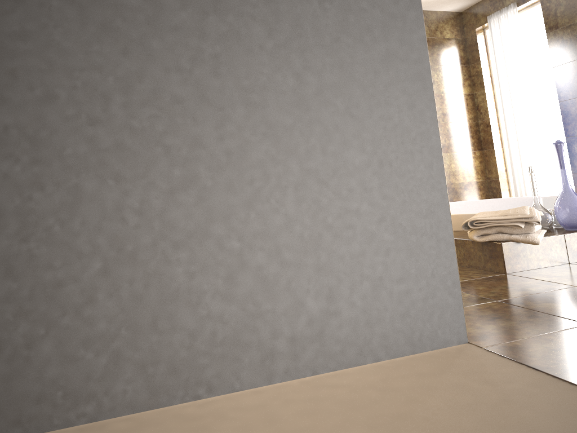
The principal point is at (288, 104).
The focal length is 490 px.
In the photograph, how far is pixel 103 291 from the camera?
3.17 ft

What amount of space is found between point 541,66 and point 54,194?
6.00 meters

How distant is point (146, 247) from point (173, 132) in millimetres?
245

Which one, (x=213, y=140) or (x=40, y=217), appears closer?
(x=40, y=217)

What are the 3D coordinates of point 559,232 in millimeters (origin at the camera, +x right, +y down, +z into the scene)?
(1218, 574, 2191)

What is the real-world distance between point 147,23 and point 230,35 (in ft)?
0.62

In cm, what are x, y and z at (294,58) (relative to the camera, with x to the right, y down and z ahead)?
(1, -11, 119)

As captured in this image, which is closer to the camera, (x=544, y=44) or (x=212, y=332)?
(x=212, y=332)

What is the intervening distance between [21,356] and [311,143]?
0.71 meters

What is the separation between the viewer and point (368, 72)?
1.25 metres

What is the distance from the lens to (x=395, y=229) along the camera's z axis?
1.19 meters

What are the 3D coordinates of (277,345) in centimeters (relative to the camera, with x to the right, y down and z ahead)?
(-2, 52, 105)

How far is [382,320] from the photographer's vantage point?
1.13 m

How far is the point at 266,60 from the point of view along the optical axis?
1170 mm

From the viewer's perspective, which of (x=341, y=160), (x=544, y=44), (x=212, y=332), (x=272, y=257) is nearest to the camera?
(x=212, y=332)

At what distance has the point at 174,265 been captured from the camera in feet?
3.33

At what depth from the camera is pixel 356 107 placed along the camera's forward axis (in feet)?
4.00

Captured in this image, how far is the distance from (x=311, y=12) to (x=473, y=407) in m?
0.89

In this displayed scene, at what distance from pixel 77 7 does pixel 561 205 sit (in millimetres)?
2166

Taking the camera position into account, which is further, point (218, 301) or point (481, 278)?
point (481, 278)

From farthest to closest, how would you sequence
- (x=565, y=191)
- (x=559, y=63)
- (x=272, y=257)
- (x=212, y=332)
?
(x=559, y=63), (x=565, y=191), (x=272, y=257), (x=212, y=332)

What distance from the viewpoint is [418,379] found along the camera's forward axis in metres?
0.99

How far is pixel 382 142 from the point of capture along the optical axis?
4.01ft
